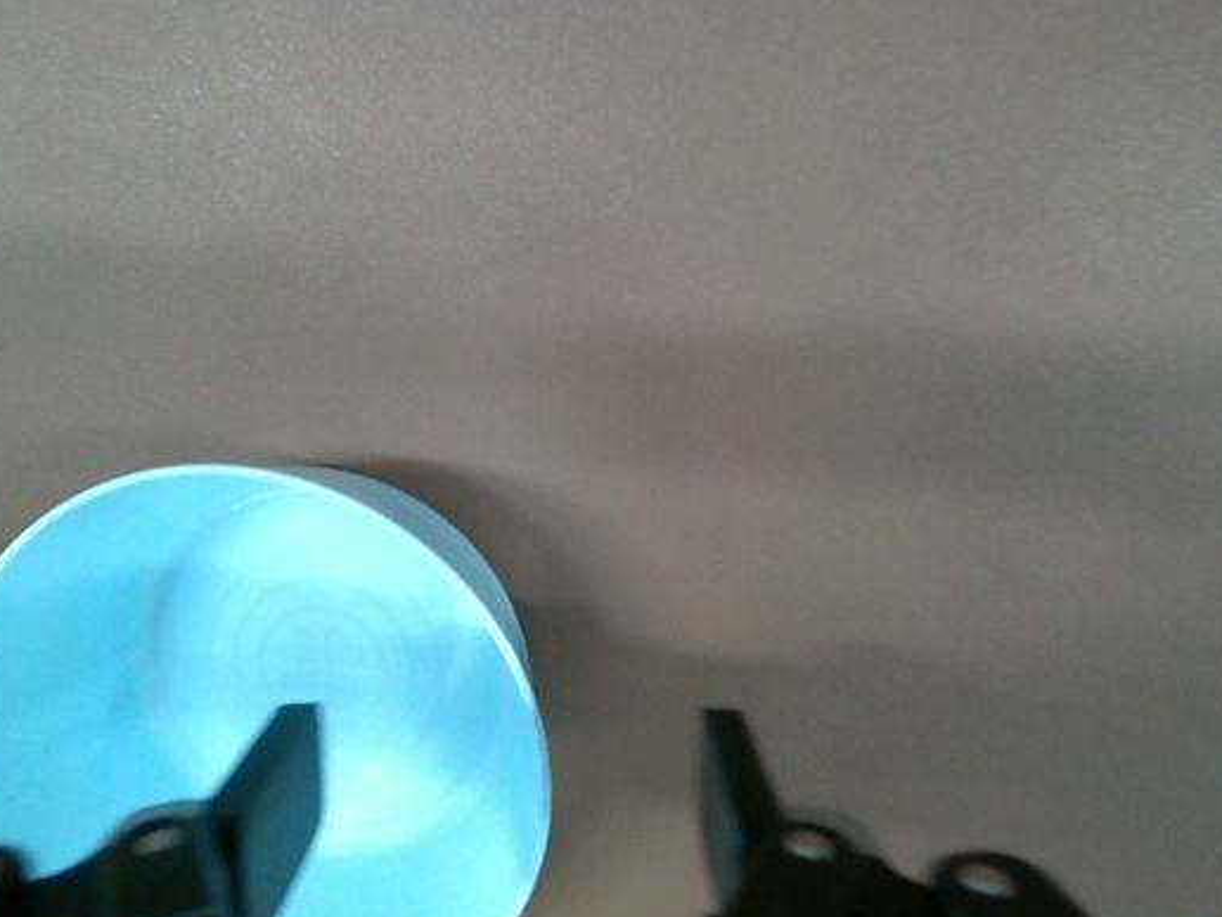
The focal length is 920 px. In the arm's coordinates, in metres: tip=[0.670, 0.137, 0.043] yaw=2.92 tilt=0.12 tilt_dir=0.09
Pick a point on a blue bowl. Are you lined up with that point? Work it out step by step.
Blue bowl: at (178, 603)
Where the gripper would land: (548, 652)
Offset right in the image ≈ -0.084 m
Offset up in the image ≈ 0.011 m
Image right, in the arm's axes = (cos(yaw), sin(yaw)) = (cos(2.92), sin(2.92)) = (-0.976, 0.220)
Image up, in the arm's axes = (-sin(yaw), cos(yaw)) = (-0.220, -0.976)
Move = offset right · image right + offset up · image up = -0.084 · (-0.976, 0.220) + 0.011 · (-0.220, -0.976) = (0.080, -0.029) m
Goal = tip + move = (0.670, 0.137) + (0.080, -0.029) = (0.750, 0.108) m
Length of the move = √(0.080² + (-0.029)²) = 0.085 m
Lined up (within 0.02 m)? 0.085 ≥ 0.02, so no
